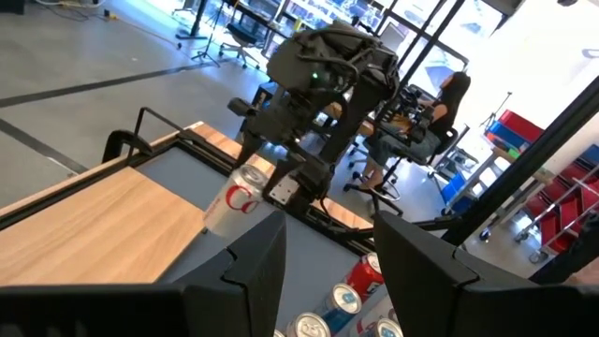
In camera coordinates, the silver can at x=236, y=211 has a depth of 49.3 cm.
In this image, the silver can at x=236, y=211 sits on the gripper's left.
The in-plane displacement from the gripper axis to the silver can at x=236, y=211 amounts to 11.9 cm left and 17.3 cm down.
